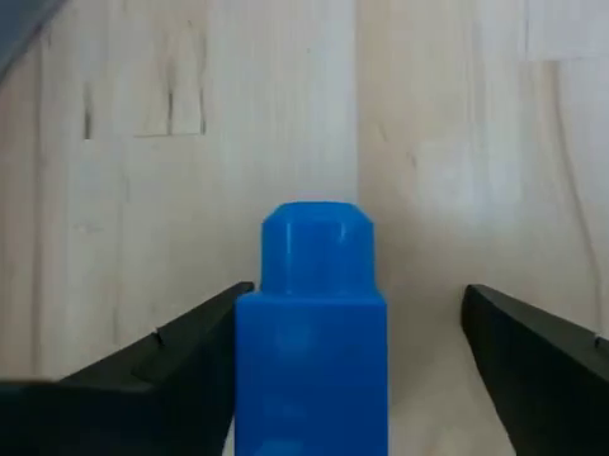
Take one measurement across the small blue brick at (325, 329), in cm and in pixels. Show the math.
Real size: about 2.9 cm
Endpoints: (236, 329), (386, 329)
Size in the image = 386 - 236 = 150 px
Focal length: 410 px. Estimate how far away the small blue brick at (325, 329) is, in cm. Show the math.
Depth = focal length * real size / size in the image = 410 * 2.9 / 150 = 7.9 cm
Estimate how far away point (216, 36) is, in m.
0.12
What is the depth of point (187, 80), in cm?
11.7
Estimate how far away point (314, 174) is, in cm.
11.2
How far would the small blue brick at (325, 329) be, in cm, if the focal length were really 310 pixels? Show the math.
Depth = focal length * real size / size in the image = 310 * 2.9 / 150 = 6.0 cm
